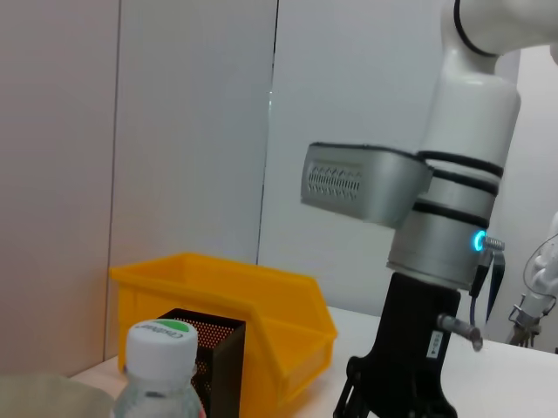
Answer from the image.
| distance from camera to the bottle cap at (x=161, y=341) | 0.231m. |
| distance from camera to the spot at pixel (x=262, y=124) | 0.950m. |
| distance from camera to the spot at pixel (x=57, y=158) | 0.524m. |
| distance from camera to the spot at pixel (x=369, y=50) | 0.894m. |
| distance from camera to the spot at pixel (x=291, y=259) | 0.976m. |
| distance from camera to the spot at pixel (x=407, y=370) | 0.367m. |
